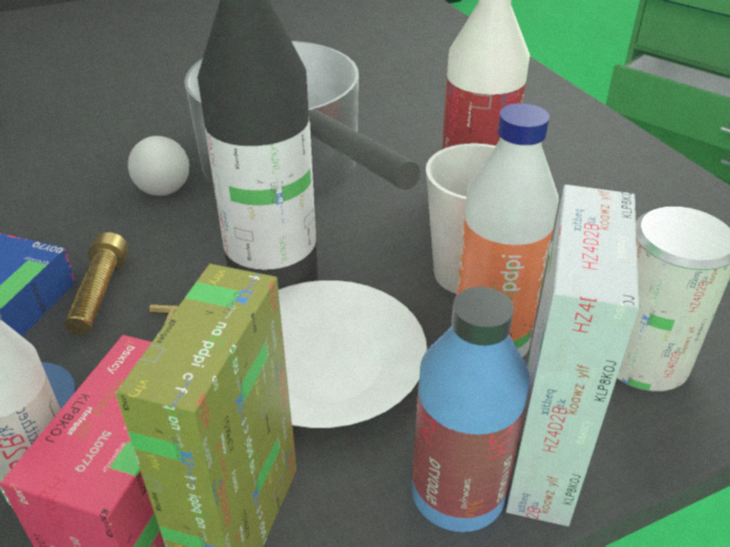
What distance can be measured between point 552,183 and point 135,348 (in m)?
0.286

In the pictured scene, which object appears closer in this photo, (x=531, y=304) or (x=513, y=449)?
(x=513, y=449)

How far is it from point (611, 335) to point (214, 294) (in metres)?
0.193

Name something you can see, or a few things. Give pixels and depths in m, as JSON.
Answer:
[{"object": "can", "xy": [674, 294], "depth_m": 0.470}, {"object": "box", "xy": [575, 349], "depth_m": 0.358}]

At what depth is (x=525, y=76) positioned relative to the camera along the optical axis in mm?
627

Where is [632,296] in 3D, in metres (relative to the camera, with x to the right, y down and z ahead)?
(0.123, 0.011, 0.338)

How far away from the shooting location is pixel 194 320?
13.75 inches

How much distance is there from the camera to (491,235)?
0.479 metres

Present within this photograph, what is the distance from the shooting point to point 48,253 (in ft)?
1.957

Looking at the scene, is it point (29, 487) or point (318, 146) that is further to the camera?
point (318, 146)

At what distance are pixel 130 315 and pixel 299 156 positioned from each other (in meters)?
0.196

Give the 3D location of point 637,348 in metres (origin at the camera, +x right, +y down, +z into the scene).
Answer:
(0.189, 0.052, 0.510)

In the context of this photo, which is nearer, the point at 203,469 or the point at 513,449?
the point at 203,469

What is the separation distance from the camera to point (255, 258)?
0.572 m

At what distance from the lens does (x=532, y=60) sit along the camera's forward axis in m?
0.975

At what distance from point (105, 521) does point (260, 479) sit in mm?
83

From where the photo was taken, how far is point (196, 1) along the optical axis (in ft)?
3.766

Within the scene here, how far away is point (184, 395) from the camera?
0.314 meters
